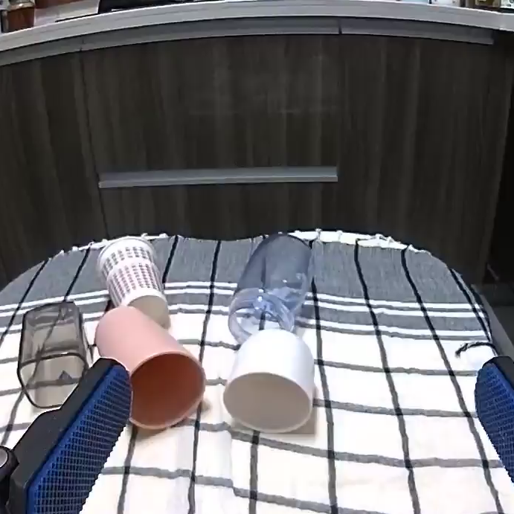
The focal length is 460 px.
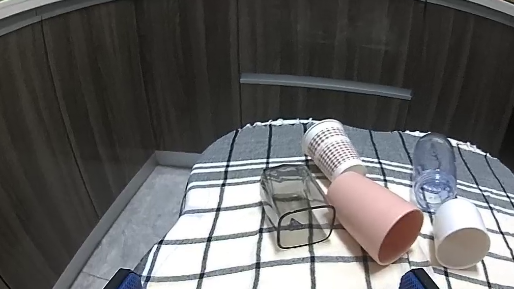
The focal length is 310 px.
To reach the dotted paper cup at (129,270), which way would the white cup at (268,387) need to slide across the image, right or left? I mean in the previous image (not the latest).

Left

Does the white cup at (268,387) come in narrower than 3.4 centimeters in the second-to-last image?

Nope

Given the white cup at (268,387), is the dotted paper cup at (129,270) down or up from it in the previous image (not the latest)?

Up

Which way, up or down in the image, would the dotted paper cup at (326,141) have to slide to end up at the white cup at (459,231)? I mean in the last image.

Down

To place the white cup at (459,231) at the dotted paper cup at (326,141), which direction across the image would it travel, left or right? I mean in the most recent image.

Left

